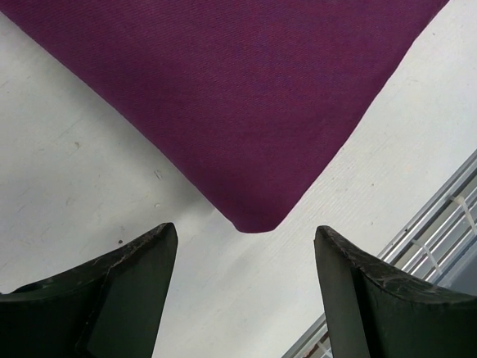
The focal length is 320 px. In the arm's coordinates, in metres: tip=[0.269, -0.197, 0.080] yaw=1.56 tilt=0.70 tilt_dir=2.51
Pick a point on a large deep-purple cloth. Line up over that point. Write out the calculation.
Large deep-purple cloth: at (249, 88)
Going straight down, the gripper lands at: (219, 208)
Error right in the picture: about 0.014 m
Error up in the picture: about 0.063 m
Picture right, in the arm's axes = (cos(yaw), sin(yaw)) = (cos(1.56), sin(1.56)) = (0.011, 1.000)
Picture up, in the arm's axes = (-sin(yaw), cos(yaw)) = (-1.000, 0.011)
Move = error right * picture right + error up * picture up = 0.014 * (0.011, 1.000) + 0.063 * (-1.000, 0.011) = (-0.063, 0.015) m
New position = tip + move = (0.269, -0.197) + (-0.063, 0.015) = (0.206, -0.182) m
Distance to move = sqrt((-0.063)^2 + 0.015^2) = 0.065 m
Lined up before the move (within 0.02 m)? 0.065 >= 0.02, so no
